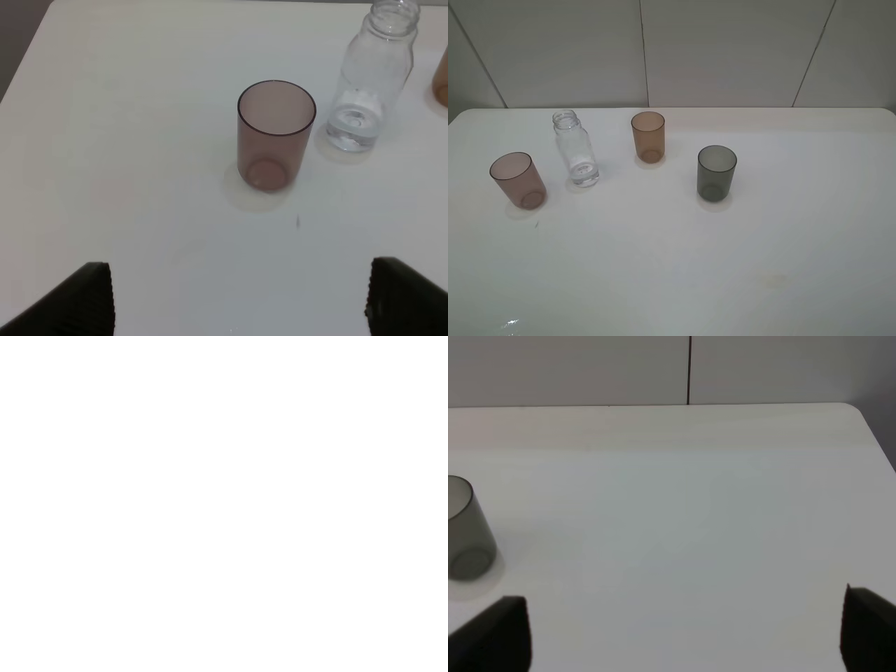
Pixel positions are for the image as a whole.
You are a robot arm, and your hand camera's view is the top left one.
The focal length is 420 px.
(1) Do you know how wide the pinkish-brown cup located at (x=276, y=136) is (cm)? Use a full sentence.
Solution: The real width of the pinkish-brown cup located at (x=276, y=136) is roughly 6.1 cm.
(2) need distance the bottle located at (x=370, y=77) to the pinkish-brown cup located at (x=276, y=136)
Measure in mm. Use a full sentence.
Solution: The Euclidean distance from the bottle located at (x=370, y=77) to the pinkish-brown cup located at (x=276, y=136) measures 121 mm.
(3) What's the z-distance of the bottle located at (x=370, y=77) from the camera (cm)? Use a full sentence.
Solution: The bottle located at (x=370, y=77) lies at roughly 39.1 cm from the camera.
